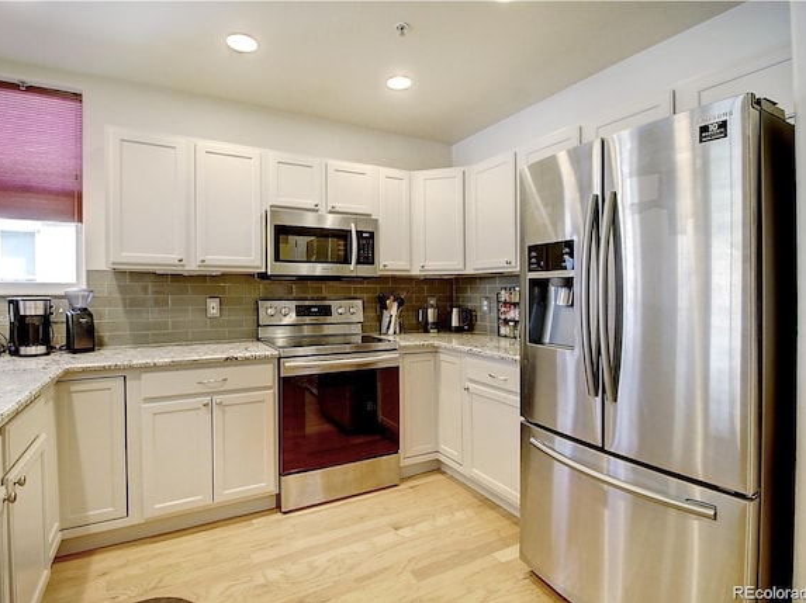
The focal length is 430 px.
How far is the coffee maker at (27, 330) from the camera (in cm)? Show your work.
Opposite edges: (30, 296), (30, 356)
Actual size ≈ 31.1 cm
Size in the image = 356 - 296 = 60 px
Distance from the camera = focal length * actual size / size in the image = 430 * 31.1 / 60 = 222.9 cm
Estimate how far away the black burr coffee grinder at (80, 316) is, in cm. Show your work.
Opposite edges: (80, 288), (80, 353)
Actual size ≈ 35.2 cm
Size in the image = 353 - 288 = 65 px
Distance from the camera = focal length * actual size / size in the image = 430 * 35.2 / 65 = 232.9 cm
